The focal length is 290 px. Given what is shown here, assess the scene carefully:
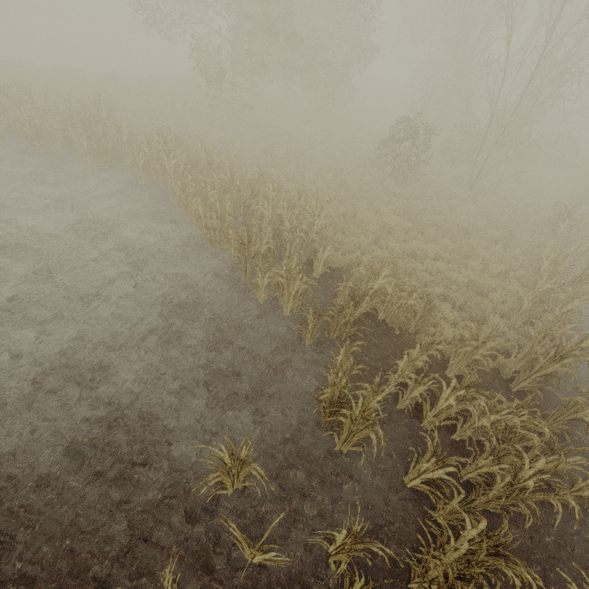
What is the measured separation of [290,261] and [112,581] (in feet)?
21.2

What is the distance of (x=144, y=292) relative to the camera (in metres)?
7.83

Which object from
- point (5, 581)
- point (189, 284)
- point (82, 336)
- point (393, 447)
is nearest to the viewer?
point (5, 581)

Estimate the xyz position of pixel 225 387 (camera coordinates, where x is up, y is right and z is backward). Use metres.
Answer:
(-1.98, -1.47, -6.24)

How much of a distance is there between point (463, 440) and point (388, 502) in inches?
88.1

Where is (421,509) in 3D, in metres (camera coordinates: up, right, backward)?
(-3.77, 2.23, -5.16)

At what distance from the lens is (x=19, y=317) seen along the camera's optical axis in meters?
6.72

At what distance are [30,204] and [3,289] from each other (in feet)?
13.9

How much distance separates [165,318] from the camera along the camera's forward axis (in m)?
7.30

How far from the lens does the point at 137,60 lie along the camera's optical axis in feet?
105

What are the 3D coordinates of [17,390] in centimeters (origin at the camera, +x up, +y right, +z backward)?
(-182, -524, -556)

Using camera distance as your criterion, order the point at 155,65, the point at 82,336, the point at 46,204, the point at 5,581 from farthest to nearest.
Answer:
the point at 155,65 → the point at 46,204 → the point at 82,336 → the point at 5,581

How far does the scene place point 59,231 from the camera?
9086 millimetres

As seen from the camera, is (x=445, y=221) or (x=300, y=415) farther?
(x=445, y=221)

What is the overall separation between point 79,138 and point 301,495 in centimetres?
1485

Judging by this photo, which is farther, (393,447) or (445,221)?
(445,221)

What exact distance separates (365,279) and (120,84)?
22495 millimetres

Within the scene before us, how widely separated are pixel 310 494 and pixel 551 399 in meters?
6.58

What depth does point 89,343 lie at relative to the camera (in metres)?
6.50

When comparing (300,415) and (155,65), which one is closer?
(300,415)

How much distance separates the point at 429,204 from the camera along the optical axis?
13969 millimetres

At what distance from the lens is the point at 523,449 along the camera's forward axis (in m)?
5.16

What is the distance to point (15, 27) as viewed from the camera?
3453 cm
